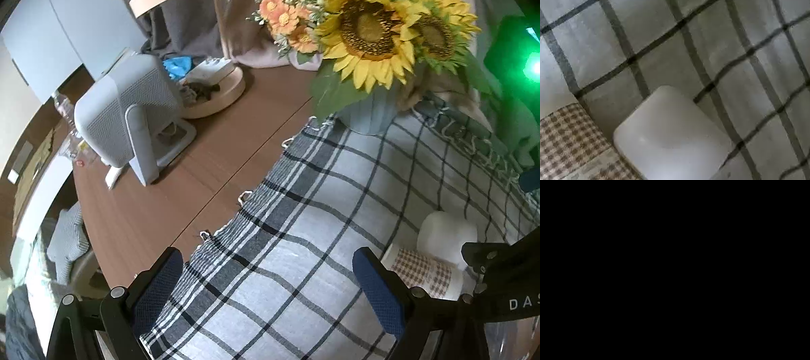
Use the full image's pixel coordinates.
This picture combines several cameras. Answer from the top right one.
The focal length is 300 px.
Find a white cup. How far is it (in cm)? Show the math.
Position in the image: (671, 144)
Endpoints: (641, 175), (704, 114)
Span in the image = √((704 - 641)² + (175 - 114)²) = 88 px
Real span ≈ 6.0 cm
Depth = focal length · real span / span in the image = 300 · 6.0 / 88 = 20.5 cm
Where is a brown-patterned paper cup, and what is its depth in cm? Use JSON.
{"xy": [579, 159], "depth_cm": 17.4}
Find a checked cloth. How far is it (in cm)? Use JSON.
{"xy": [631, 9], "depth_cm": 23.6}
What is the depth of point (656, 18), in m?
0.242
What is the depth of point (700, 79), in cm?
25.4
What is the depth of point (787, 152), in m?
0.282
